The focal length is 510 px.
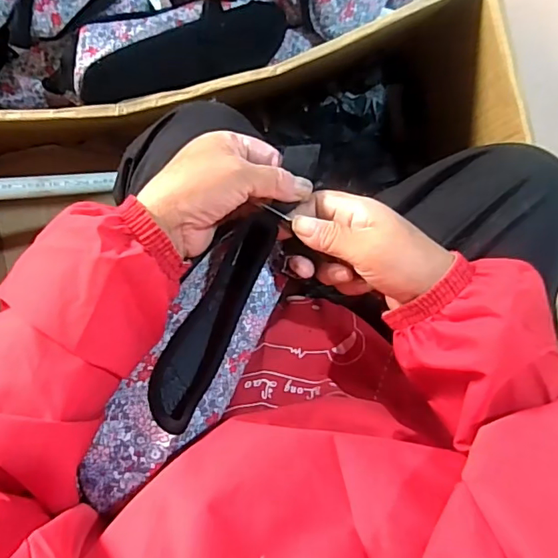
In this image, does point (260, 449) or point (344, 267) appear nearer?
point (260, 449)

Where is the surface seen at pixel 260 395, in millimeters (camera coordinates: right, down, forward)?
(-14, 92, 397)

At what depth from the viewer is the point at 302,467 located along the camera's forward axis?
305 millimetres

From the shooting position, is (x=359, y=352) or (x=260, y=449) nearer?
(x=260, y=449)

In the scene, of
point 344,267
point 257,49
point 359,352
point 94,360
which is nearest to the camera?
point 94,360

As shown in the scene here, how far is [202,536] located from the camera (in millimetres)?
240

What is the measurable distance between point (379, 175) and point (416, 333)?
466mm

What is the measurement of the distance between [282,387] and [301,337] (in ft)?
0.149

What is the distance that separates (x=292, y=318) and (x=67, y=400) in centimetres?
20.6

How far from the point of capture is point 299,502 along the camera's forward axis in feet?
0.942

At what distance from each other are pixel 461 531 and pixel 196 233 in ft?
0.784

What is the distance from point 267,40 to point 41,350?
490 mm

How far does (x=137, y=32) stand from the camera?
1.832ft

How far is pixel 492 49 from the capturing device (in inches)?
23.44

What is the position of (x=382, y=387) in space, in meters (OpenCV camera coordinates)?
(0.091, 0.096, 0.455)

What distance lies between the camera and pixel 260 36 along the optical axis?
2.061 feet

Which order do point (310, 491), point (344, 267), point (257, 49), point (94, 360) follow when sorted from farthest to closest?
point (257, 49)
point (344, 267)
point (94, 360)
point (310, 491)

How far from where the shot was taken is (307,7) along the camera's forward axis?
25.57 inches

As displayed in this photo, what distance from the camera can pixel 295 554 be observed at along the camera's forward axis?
0.846 feet

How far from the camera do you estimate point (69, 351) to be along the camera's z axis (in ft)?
1.023

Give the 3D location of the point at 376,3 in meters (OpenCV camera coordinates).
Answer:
(0.124, -0.352, 0.682)

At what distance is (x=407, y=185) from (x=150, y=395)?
0.336m

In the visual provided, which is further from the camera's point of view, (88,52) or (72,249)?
(88,52)
